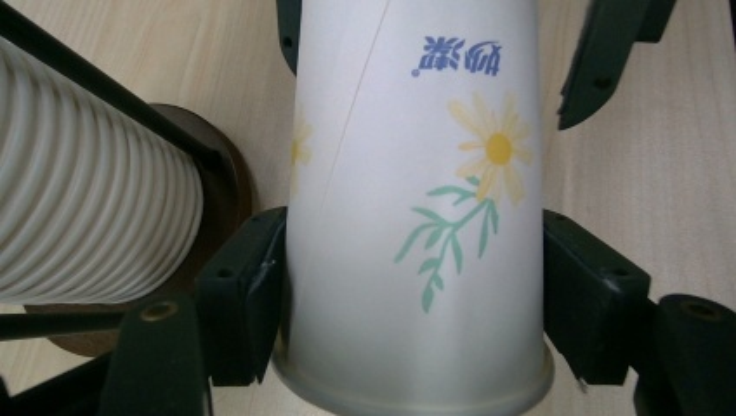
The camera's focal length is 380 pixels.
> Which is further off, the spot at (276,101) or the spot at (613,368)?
the spot at (276,101)
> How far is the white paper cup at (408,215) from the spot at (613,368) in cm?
4.5 cm
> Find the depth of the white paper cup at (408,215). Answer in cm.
5.6 cm
